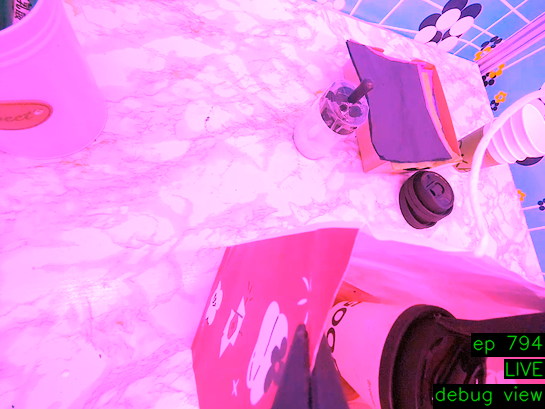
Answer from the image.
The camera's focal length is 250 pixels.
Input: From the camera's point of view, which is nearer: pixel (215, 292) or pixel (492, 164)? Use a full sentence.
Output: Comparing pixel (215, 292) with pixel (492, 164), the nearer to the camera is pixel (215, 292).
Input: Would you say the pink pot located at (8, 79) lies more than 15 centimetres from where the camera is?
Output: Yep
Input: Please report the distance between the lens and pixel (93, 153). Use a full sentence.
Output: From the viewpoint of this photo, pixel (93, 153) is 30.7 centimetres away.
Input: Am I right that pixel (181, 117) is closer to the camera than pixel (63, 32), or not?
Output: Nope
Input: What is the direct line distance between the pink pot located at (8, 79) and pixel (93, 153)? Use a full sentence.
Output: The direct distance between the pink pot located at (8, 79) and pixel (93, 153) works out to 12.3 centimetres.
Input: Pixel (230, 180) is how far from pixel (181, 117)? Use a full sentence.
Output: The real-world distance between pixel (181, 117) and pixel (230, 180) is approximately 9.8 centimetres.
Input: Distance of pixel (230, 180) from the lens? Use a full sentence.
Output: Judging by eye, pixel (230, 180) is 35.1 centimetres from the camera.
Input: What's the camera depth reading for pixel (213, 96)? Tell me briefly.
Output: The depth of pixel (213, 96) is 36.6 centimetres.
